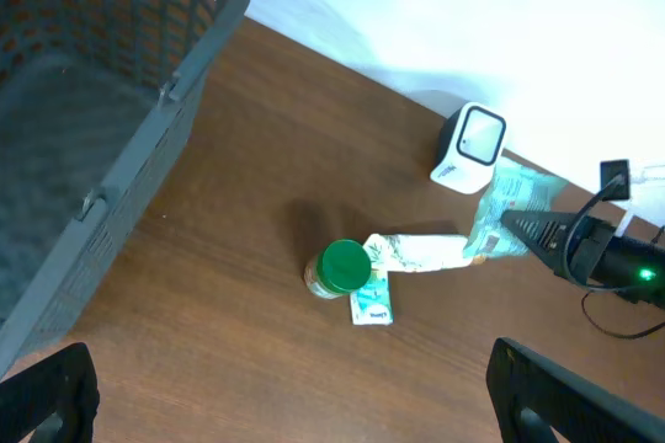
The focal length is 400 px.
Can I get the width of the jar?
61 mm
What's the physical length of the jar?
94 mm
How far is the teal packet located at <523, 190> from where the picture was taken?
472 mm
distance from camera to the jar?
501 mm
The white barcode scanner — depth?
640 mm
